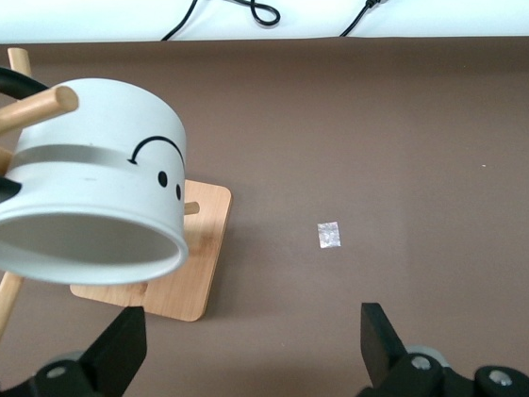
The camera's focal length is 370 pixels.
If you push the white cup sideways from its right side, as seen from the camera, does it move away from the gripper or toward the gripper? away from the gripper
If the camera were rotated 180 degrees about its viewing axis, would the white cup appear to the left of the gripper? no
